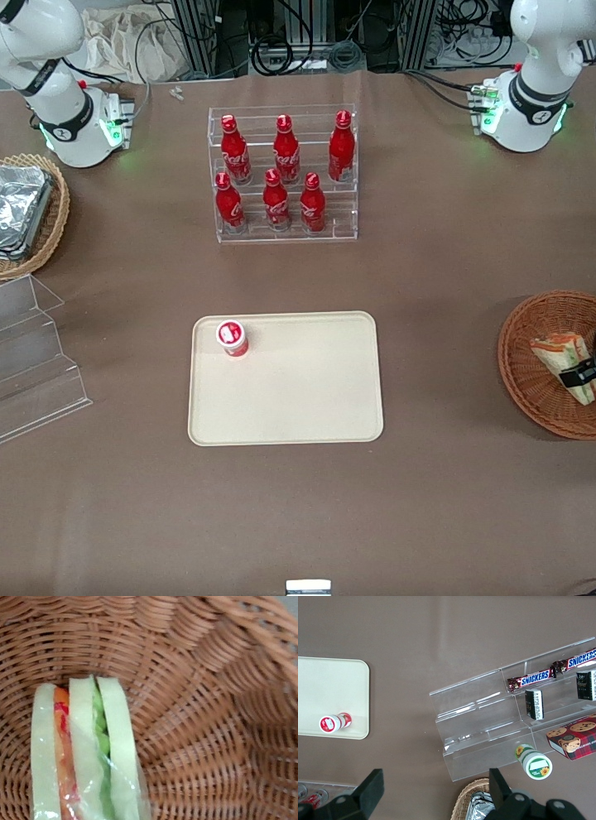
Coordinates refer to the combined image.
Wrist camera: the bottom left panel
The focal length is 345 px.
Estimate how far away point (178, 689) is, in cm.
19.7
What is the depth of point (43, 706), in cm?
17.5
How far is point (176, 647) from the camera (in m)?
0.19
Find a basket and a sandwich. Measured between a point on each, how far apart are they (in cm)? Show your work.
Basket: at (244, 718), depth ≈ 20.0 cm
Sandwich: at (86, 789), depth ≈ 15.2 cm
Gap across the image ≈ 9.4 cm
Depth gap = 20.0 - 15.2 = 4.8 cm
Distance = √(gap across the image² + depth gap²) = √(9.4² + 4.8²) = 10.6 cm
